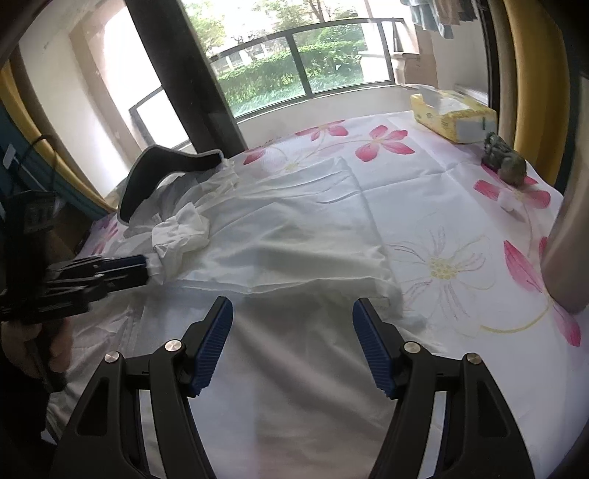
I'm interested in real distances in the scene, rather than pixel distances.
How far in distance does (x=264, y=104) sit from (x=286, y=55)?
1.536ft

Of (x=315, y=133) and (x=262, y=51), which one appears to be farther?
(x=262, y=51)

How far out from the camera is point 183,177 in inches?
15.26

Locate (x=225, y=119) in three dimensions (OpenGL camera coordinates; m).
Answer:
(-0.151, 0.281, -0.435)

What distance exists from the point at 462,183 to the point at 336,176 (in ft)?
0.46

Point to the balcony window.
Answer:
[295,70]

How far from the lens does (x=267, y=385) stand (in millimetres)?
124

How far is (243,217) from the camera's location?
0.782 ft

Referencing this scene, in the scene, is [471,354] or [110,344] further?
[110,344]

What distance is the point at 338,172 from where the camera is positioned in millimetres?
245

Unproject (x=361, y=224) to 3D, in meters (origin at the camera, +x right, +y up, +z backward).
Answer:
(0.058, 0.018, -0.187)

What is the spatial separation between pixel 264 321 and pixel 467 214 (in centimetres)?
19.0

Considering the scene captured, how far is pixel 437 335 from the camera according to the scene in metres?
0.11

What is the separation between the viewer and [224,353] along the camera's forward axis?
147 millimetres

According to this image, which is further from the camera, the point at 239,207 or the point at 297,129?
the point at 297,129

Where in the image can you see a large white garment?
(280, 228)

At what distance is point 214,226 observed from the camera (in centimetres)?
24.7

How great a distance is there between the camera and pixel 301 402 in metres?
0.11

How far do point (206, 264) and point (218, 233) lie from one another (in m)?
0.04
